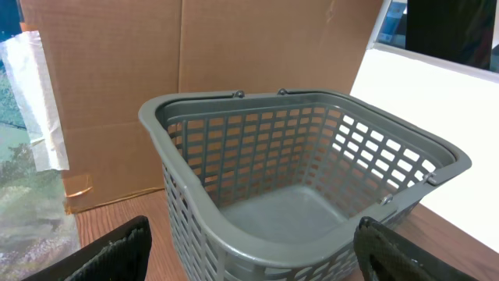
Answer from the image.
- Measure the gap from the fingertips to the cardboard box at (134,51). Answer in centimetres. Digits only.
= 40.9
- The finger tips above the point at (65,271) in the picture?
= yes
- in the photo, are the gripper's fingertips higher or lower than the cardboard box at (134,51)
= lower
